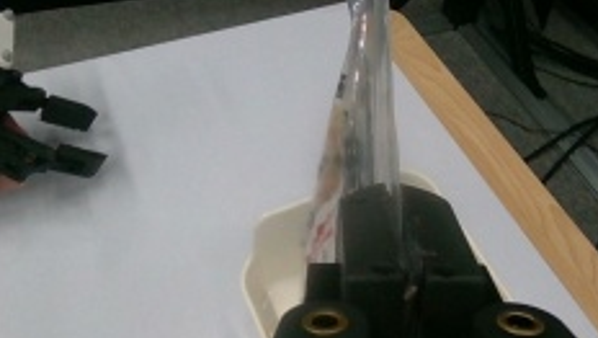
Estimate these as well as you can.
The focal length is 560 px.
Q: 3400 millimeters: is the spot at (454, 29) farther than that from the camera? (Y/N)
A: N
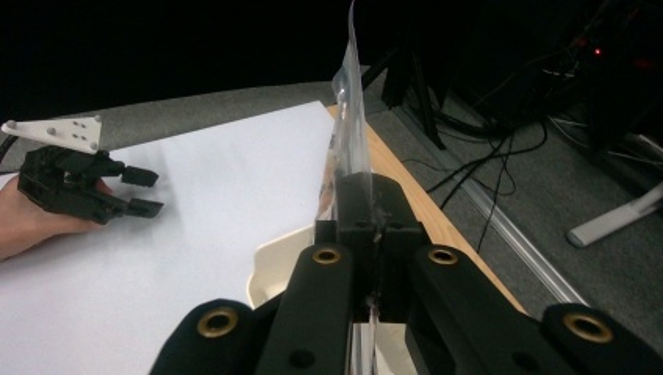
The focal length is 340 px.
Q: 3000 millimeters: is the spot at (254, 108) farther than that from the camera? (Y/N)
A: N
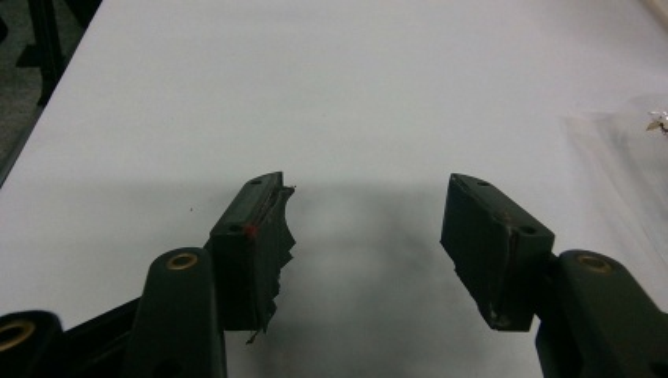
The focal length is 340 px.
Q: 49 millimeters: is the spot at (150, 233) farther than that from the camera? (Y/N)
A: Y
